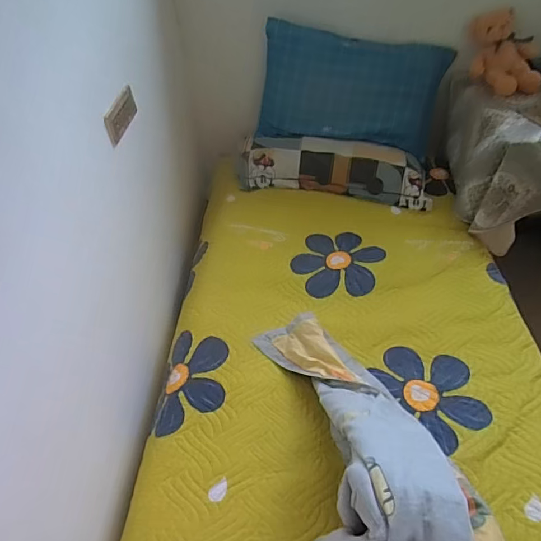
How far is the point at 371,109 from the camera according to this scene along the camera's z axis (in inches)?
64.44

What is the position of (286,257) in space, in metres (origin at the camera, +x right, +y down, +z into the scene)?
(0.049, -0.041, 1.362)

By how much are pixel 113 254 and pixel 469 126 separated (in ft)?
4.041

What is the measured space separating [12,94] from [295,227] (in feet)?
3.007

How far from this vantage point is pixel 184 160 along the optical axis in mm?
1876

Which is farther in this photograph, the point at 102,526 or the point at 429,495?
the point at 102,526

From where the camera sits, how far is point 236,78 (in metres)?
1.774

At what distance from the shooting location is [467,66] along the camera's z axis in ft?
5.233

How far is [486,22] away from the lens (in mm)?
1524

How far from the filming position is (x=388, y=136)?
5.444 ft

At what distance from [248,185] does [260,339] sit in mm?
668

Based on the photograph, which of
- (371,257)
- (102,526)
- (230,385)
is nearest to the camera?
(102,526)

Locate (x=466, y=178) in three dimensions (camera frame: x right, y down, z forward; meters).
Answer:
(0.651, -0.306, 1.471)

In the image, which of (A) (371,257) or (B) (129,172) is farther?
(A) (371,257)

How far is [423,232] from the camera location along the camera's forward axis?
1.434 metres

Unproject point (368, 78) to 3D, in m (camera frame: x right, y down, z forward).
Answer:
(0.359, -0.701, 1.615)

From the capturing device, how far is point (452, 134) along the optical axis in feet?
5.303

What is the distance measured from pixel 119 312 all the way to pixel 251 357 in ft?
1.094

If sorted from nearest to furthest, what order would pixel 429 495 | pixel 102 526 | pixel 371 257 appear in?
pixel 429 495, pixel 102 526, pixel 371 257

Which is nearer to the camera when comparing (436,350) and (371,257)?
(436,350)

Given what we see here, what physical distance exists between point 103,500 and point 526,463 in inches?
32.89

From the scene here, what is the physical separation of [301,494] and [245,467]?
0.124 meters

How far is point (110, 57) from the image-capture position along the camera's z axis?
972 mm
